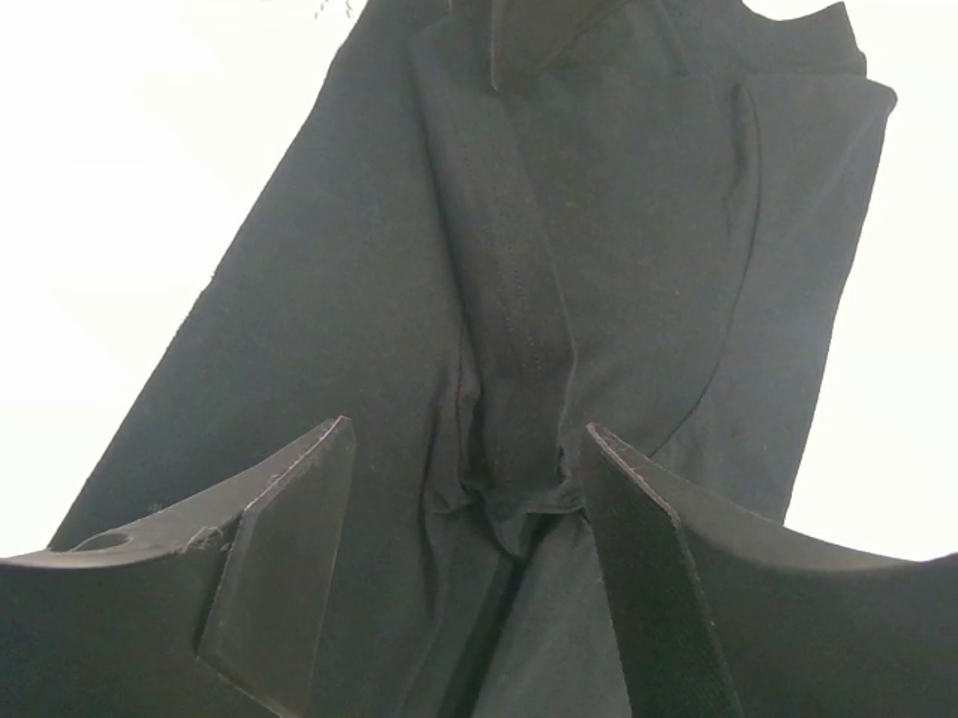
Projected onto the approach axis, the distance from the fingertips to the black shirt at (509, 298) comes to 6.3 centimeters.
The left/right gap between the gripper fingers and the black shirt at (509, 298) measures 1.5 centimeters right.
